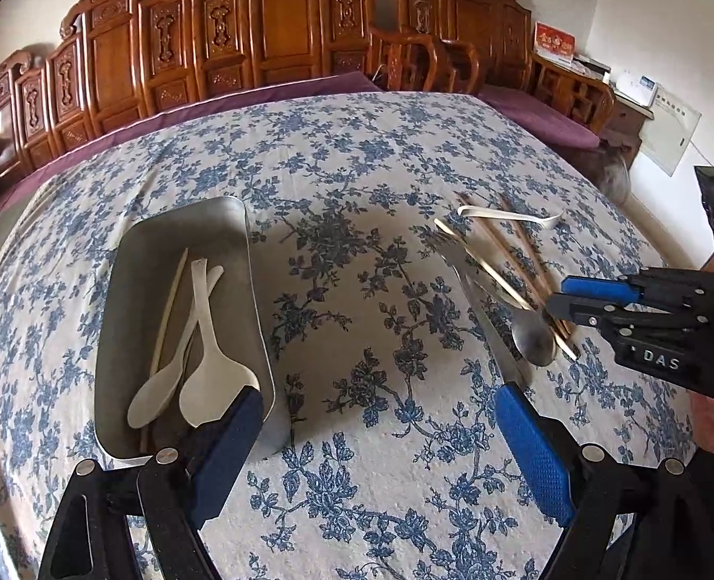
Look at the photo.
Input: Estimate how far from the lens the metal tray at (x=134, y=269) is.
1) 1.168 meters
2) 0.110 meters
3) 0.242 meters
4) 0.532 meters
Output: 3)
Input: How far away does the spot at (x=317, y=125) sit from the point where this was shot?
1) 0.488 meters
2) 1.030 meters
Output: 1)
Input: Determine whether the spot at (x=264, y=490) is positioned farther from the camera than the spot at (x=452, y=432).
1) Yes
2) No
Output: 2)
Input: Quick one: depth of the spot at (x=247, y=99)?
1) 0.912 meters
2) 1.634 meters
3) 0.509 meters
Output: 1)
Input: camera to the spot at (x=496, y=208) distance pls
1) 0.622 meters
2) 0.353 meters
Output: 2)
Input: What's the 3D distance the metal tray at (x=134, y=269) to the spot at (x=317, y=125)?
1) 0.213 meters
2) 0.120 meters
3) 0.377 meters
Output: 3)
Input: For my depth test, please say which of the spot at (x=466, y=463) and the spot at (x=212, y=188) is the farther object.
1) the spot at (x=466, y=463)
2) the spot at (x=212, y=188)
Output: 2)
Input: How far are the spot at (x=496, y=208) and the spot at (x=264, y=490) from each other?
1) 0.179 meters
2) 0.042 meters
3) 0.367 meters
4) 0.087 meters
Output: 3)
